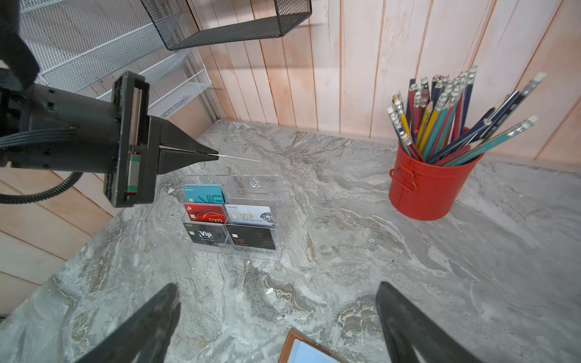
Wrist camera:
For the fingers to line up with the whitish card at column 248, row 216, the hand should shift forty-six millimetres to the left.
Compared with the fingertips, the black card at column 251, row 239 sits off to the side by forty-one millimetres to the left.
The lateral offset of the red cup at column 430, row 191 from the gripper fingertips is two hundred twenty-one millimetres to the right.
